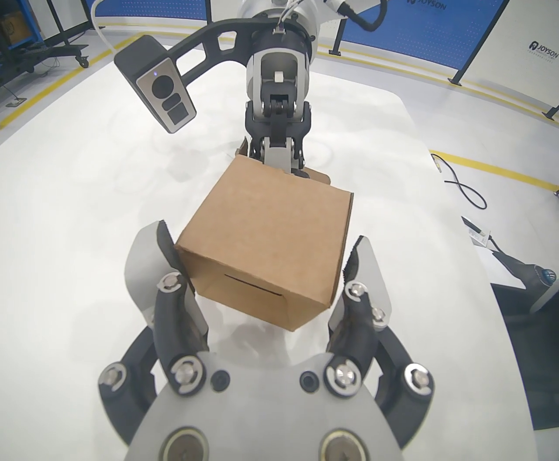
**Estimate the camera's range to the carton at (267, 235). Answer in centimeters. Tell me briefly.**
11 cm, roughly.

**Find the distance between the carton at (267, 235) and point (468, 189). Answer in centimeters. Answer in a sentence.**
It's about 172 cm.

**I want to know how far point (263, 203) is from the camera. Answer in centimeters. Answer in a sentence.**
Point (263, 203) sits about 12 cm away.

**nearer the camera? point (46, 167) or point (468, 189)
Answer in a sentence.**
Point (46, 167) is closer.

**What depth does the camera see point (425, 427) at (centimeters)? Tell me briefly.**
Approximately 13 cm.

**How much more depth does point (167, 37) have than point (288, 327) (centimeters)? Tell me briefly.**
Roughly 201 cm farther from the camera.

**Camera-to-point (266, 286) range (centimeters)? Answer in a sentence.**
It's 10 cm away.

